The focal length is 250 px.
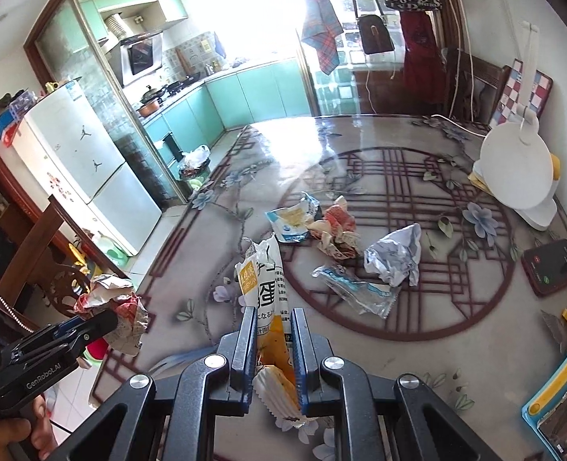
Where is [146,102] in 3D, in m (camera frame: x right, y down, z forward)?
(-1.308, -1.292, 1.918)

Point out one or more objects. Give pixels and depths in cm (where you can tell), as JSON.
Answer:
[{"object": "red-white crumpled paper", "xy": [336, 231], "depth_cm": 32.6}, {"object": "paper cupcake liner", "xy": [276, 393], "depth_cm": 9.0}, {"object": "blue-white packet", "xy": [290, 221], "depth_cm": 40.6}, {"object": "tall snack wrapper", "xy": [266, 277], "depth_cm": 12.6}, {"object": "silver foil wrapper", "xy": [394, 255], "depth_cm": 27.0}, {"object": "clear plastic wrapper", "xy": [354, 289]}]

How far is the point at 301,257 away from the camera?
366mm

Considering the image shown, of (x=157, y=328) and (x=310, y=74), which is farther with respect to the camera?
(x=310, y=74)

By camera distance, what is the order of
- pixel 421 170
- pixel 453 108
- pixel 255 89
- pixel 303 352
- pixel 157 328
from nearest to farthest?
1. pixel 303 352
2. pixel 157 328
3. pixel 421 170
4. pixel 453 108
5. pixel 255 89

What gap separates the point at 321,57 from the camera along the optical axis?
92.0 cm

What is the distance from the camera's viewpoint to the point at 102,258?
67.7cm

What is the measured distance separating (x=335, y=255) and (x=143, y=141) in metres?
1.818

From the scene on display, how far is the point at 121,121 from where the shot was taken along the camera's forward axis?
1459mm

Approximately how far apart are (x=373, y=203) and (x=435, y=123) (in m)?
0.410

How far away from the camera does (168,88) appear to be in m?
2.252

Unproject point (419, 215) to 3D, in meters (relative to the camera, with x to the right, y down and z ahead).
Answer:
(0.223, -0.029, 0.363)

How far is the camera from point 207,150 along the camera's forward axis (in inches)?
71.37

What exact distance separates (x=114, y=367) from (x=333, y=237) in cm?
41.6

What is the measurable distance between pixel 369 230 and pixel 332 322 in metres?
0.159

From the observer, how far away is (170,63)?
248.2 cm

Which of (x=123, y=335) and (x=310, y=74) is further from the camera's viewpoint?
(x=310, y=74)

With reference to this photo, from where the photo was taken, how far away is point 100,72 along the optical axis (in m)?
1.107
